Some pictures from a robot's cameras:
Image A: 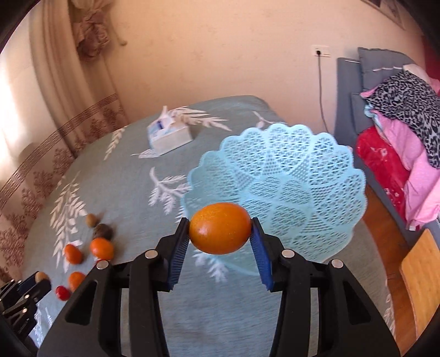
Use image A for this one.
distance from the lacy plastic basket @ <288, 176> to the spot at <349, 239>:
15 cm.
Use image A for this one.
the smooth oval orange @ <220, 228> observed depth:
10 cm.
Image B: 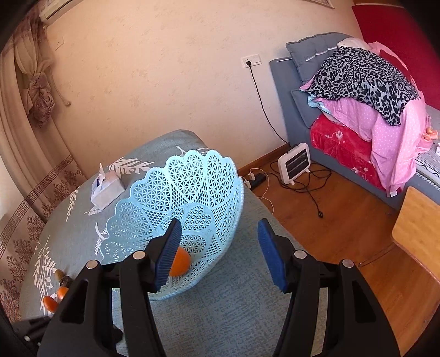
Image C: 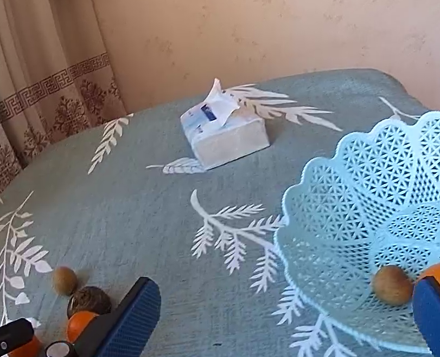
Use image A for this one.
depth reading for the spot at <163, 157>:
37 cm.
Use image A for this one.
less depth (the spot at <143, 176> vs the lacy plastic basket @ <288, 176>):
The lacy plastic basket @ <288, 176>.
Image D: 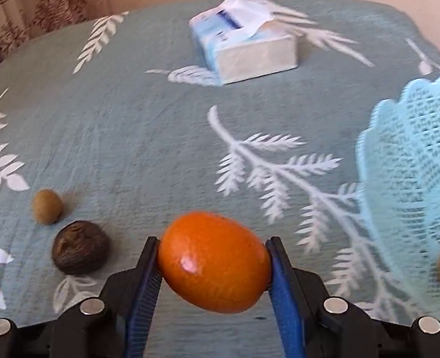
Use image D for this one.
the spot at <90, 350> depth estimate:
6 cm.
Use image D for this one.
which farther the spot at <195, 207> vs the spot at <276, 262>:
The spot at <195, 207>.
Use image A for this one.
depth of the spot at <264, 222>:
20 cm.
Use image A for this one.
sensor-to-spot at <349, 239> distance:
10 cm.
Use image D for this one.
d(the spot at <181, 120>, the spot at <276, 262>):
22 cm.
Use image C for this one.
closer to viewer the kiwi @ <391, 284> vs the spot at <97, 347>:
The spot at <97, 347>.
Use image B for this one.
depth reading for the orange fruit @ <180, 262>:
15 cm.
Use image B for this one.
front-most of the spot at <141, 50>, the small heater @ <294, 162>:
The spot at <141, 50>.
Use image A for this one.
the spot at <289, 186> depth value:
22 cm.
